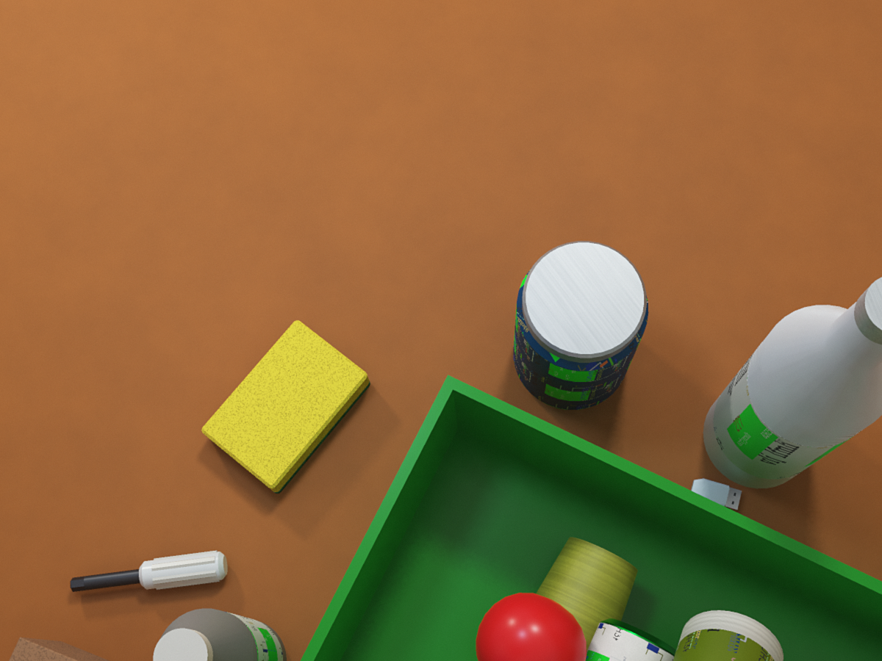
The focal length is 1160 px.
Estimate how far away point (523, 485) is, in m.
0.825
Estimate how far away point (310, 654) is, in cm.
68.4
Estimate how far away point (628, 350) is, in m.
0.734
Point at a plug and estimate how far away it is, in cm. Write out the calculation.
Location: (717, 493)
Edge pixels: (693, 482), (739, 501)
Apparent size = √((739 - 693)² + (501 - 482)²) = 50 px
Real size ≈ 3.4 cm
Depth = focal length · real size / apparent size = 1160 · 3.4 / 50 = 78.9 cm
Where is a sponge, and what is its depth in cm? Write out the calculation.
Location: (287, 406)
Edge pixels: (238, 463), (334, 348)
Apparent size = √((334 - 238)² + (463 - 348)²) = 150 px
Real size ≈ 10.6 cm
Depth = focal length · real size / apparent size = 1160 · 10.6 / 150 = 82.0 cm
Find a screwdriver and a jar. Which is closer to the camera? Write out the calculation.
Screwdriver: pixel (162, 573), depth ≈ 80.1 cm
Jar: pixel (578, 324), depth ≈ 72.1 cm
Comparison: 72.1 < 80.1
Answer: jar
